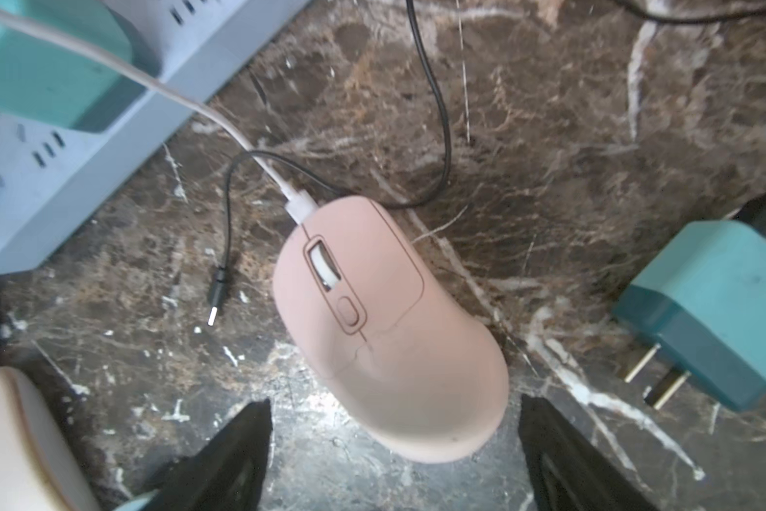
In the pointing direction, the distance still to close between the jaws and the pink wireless mouse is 2.3 cm.
Measured left/right from the fingertips, the pink wireless mouse sits 0.4 cm to the left.
